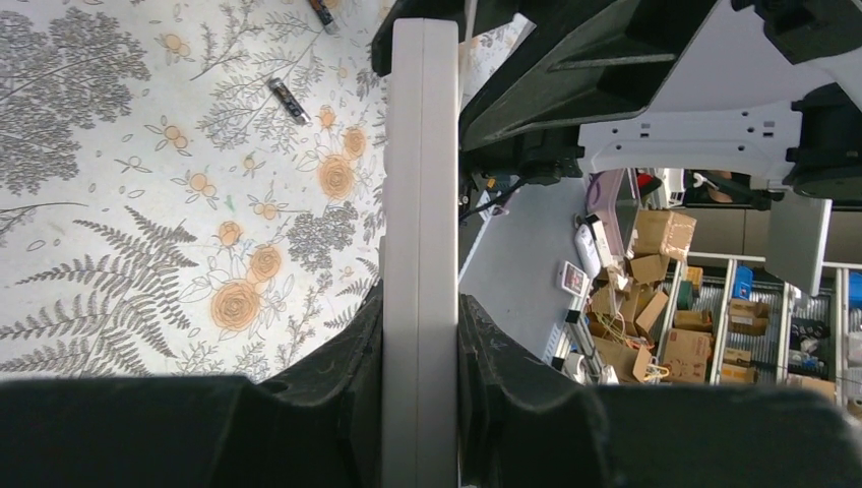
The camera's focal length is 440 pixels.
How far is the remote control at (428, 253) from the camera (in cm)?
11.5
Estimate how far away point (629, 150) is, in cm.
45.7
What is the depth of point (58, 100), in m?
0.250
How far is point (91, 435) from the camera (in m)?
0.031
